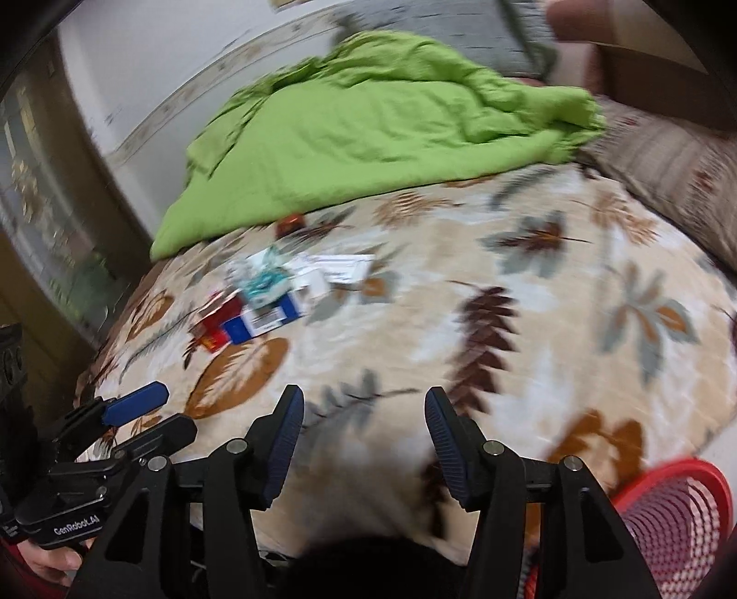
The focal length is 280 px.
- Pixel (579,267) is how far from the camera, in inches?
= 9.8
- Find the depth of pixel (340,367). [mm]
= 262
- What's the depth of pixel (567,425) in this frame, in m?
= 0.156
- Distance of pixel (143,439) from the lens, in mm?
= 103
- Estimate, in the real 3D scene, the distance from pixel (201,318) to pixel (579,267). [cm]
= 45.1
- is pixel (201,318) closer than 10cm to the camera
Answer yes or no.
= no
